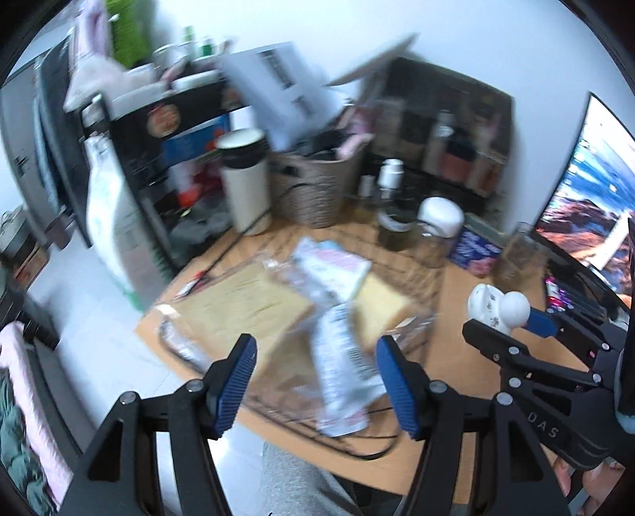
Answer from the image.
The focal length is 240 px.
Q1. I'd like the distance from the camera to the woven basket near <314, 191>. Round it.
A1. 37 cm

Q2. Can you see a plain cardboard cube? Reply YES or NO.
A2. NO

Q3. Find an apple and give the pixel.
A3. There isn't an apple in this view.

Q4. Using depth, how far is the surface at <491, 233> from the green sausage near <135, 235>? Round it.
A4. The camera can't see the green sausage from here.

